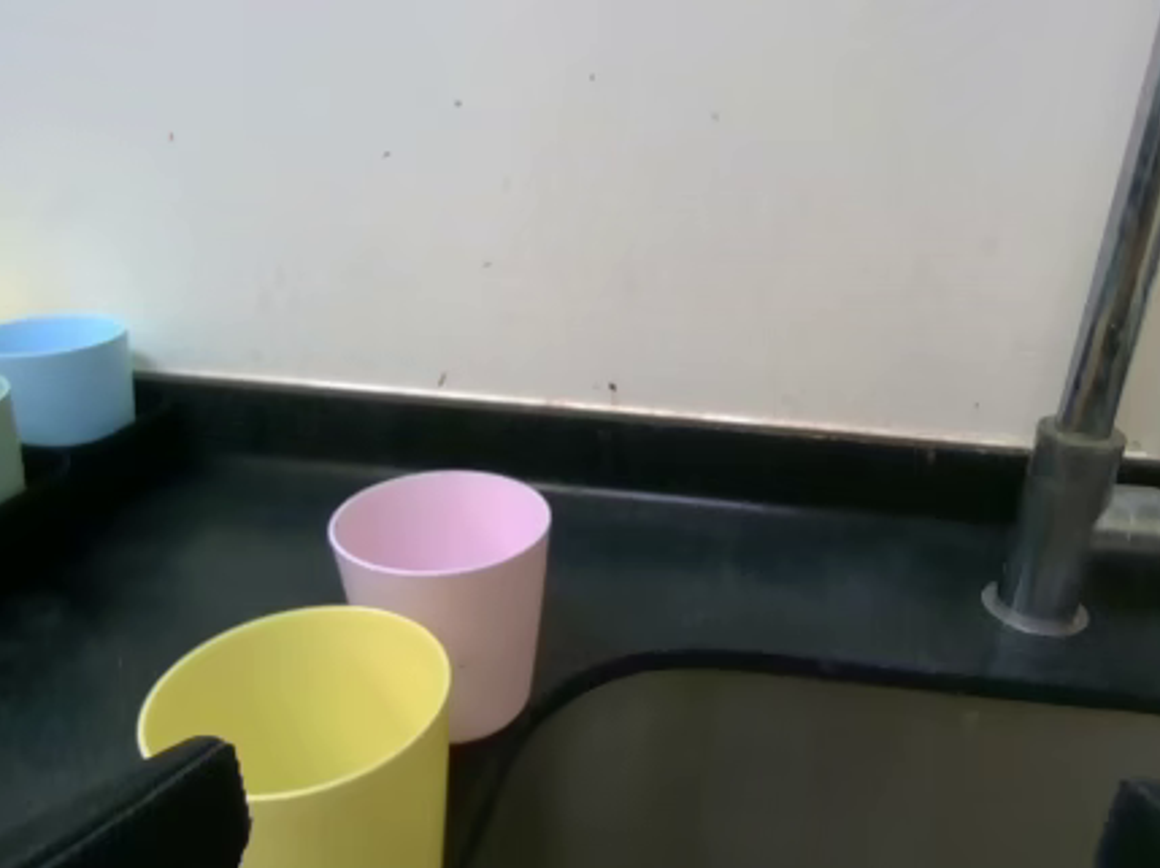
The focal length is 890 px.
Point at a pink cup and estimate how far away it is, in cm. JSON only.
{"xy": [439, 536], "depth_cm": 33.3}
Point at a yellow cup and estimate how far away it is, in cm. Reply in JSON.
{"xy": [312, 688], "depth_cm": 26.0}
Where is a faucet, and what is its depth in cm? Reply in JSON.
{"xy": [1088, 517], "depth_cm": 38.0}
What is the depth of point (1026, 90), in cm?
41.0
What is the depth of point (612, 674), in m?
0.366
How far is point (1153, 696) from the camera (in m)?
0.366
